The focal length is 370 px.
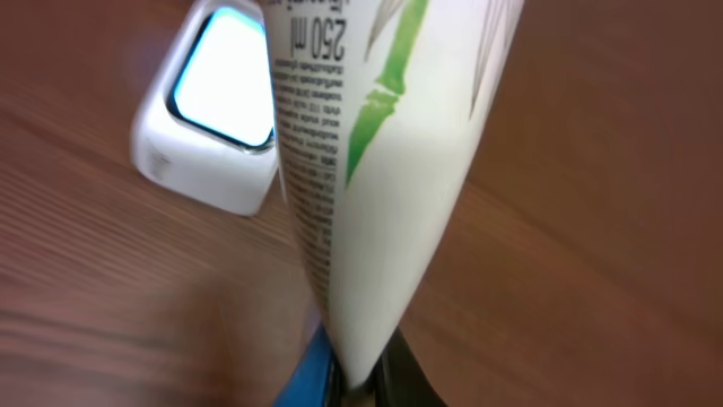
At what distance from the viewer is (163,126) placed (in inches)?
9.05

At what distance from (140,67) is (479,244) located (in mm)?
346

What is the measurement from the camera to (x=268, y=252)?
286 mm

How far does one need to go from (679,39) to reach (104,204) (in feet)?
2.527

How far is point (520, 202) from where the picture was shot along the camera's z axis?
1.355 ft

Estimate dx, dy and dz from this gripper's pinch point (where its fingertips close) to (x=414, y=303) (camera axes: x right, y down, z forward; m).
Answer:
(0.049, 0.054, 0.227)

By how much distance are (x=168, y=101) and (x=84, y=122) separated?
90 millimetres

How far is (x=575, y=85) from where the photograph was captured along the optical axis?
0.486m

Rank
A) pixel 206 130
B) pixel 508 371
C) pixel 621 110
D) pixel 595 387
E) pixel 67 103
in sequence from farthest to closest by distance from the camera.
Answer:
pixel 621 110 → pixel 595 387 → pixel 508 371 → pixel 67 103 → pixel 206 130

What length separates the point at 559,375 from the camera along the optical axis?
0.355m

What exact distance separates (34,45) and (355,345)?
345 millimetres

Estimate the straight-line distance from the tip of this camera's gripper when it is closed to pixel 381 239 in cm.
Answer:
4.4

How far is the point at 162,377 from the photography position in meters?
0.232

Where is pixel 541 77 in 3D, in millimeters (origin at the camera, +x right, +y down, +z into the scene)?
(237, -161, 471)

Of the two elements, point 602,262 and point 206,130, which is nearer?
point 206,130

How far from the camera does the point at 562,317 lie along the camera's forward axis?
15.03 inches

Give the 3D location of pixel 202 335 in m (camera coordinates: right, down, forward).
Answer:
(-0.106, 0.091, 0.249)

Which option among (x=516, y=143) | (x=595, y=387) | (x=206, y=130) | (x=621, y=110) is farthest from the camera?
(x=621, y=110)

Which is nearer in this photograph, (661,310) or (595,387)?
(595,387)

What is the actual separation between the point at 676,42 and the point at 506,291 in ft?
1.643

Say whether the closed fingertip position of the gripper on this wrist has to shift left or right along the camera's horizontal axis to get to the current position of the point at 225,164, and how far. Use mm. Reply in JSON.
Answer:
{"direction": "left", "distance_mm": 89}

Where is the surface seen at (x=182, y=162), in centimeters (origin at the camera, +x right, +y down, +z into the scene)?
(-12.1, -2.7, 25.1)

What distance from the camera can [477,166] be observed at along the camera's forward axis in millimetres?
403

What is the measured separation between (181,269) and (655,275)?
547 mm

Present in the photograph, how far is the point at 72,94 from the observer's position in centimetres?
26.9

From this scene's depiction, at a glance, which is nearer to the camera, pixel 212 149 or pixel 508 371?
pixel 212 149

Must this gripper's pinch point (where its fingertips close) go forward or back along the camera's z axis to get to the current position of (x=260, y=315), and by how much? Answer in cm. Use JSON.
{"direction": "forward", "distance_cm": 17.3}
